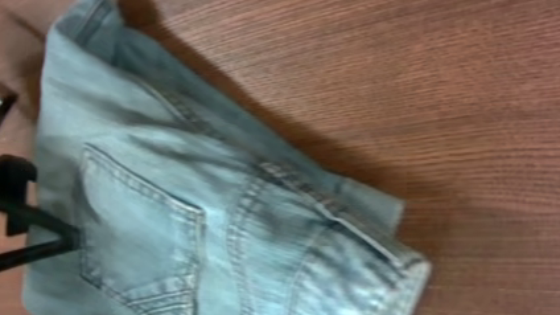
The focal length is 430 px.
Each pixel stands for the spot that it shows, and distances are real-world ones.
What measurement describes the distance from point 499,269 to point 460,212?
37 millimetres

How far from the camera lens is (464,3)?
0.231 metres

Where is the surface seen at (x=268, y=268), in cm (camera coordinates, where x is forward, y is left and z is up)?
(24.2, 0.7, -6.3)

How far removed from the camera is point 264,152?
271mm

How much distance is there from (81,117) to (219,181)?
4.44 inches

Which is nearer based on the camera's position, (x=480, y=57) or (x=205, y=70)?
(x=480, y=57)

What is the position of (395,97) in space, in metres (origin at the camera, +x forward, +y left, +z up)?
(0.249, -0.063, 0.033)

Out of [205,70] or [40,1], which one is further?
[40,1]

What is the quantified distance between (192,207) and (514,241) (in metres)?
0.180

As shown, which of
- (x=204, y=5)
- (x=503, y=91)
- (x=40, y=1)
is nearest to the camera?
(x=503, y=91)

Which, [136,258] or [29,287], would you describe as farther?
[29,287]

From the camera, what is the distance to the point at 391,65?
247 millimetres

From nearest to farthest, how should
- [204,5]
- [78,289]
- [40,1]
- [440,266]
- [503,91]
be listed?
[503,91], [440,266], [204,5], [78,289], [40,1]

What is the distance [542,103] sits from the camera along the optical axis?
0.225m

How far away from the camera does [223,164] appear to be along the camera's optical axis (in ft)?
0.850

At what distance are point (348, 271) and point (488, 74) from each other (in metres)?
0.123

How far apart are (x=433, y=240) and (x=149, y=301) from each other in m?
0.189

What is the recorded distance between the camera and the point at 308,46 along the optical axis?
0.262 meters

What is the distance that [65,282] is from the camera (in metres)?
0.304

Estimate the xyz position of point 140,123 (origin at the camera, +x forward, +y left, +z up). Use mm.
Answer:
(274, 91, 22)

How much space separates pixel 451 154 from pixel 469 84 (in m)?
0.037

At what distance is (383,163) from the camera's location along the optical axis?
0.841ft

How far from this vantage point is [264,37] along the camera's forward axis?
27.0 centimetres
